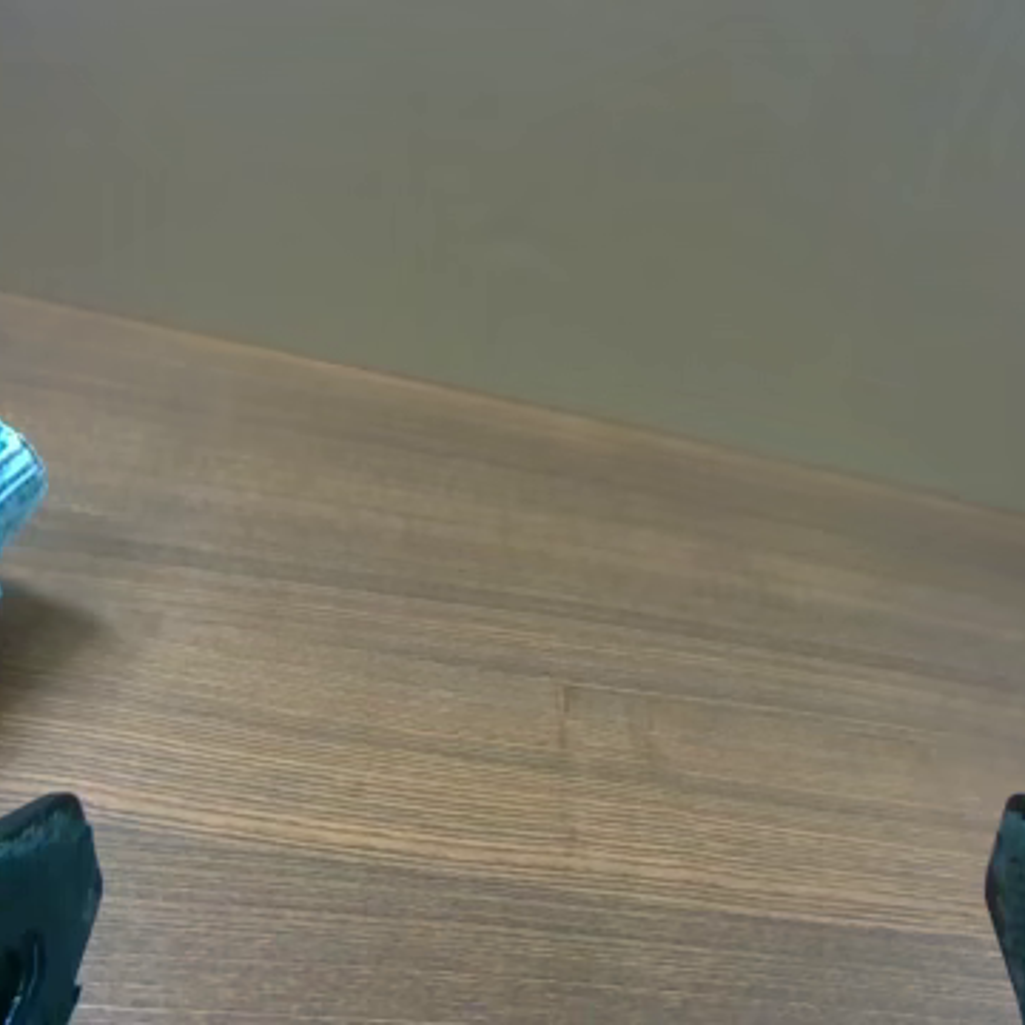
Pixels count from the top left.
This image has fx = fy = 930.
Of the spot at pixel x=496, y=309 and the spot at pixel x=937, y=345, the spot at pixel x=496, y=309 is lower.
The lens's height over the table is 0.248 metres.
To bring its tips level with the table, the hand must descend 0.173 metres.
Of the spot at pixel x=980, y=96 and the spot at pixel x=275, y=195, the spot at pixel x=275, y=195 is lower.
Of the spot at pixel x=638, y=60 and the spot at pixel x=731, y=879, the spot at pixel x=638, y=60 is higher.
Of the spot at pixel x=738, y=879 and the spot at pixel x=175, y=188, the spot at pixel x=738, y=879 is lower.
